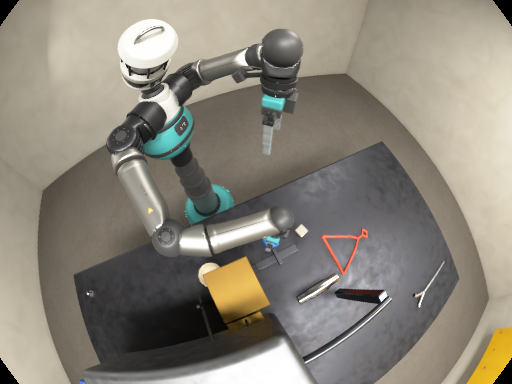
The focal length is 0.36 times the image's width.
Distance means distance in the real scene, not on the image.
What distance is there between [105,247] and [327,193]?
210.3 centimetres

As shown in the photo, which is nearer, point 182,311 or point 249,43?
point 182,311

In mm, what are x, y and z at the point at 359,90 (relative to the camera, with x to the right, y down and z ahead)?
(1939, -1902, 2697)

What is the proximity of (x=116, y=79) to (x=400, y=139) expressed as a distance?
4.019 m

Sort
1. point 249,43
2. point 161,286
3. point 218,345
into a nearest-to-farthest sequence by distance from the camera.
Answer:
1. point 218,345
2. point 161,286
3. point 249,43

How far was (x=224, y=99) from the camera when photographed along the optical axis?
237.6 cm

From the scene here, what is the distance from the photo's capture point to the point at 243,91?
2.470 m

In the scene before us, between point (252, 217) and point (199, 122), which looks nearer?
point (252, 217)

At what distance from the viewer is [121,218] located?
157.3 cm

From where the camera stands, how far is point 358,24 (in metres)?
1.919

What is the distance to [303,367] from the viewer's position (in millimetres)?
270

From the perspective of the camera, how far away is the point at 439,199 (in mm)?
1721

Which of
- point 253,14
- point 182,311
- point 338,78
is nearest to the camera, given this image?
point 182,311

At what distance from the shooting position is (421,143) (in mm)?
2135

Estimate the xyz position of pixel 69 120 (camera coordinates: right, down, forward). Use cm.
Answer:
(-245.0, -93.9, 137.9)

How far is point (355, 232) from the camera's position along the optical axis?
2.547ft

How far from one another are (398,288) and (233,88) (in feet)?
9.616

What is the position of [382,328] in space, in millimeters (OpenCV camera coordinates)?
(603, 651, 554)

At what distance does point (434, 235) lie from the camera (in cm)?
74.6

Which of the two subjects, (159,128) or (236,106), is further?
(236,106)

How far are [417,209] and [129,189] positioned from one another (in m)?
1.385

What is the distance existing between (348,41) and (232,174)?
324.3cm

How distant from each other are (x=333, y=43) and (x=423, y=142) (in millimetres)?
2277
